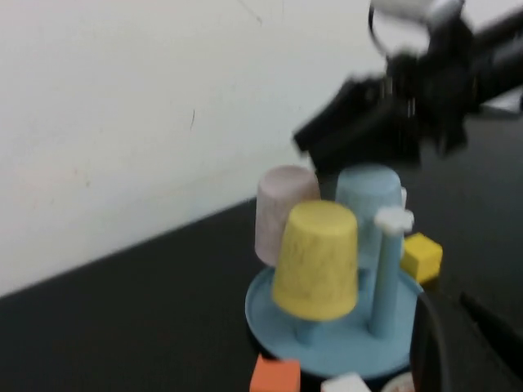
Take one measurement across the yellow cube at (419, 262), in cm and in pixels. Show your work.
True span ≈ 5.3 cm
Endpoints: (416, 281), (425, 237)
Span in the image = √((425 - 416)² + (281 - 237)²) = 45 px
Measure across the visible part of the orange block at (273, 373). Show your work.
True span ≈ 3.8 cm
Endpoints: (253, 373), (300, 373)
Span in the image = 300 - 253 = 47 px
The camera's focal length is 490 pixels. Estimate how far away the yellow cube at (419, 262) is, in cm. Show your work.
Depth = focal length · true span / span in the image = 490 · 5.3 / 45 = 57.7 cm
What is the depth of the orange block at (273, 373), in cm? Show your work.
Depth = focal length · true span / span in the image = 490 · 3.8 / 47 = 39.6 cm
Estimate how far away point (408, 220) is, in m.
0.406
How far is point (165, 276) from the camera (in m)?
0.576
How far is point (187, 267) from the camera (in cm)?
59.2
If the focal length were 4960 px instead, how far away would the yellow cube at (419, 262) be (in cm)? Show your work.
Depth = focal length · true span / span in the image = 4960 · 5.3 / 45 = 584.2 cm
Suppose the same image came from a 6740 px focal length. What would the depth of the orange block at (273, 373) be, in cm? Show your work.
Depth = focal length · true span / span in the image = 6740 · 3.8 / 47 = 544.9 cm
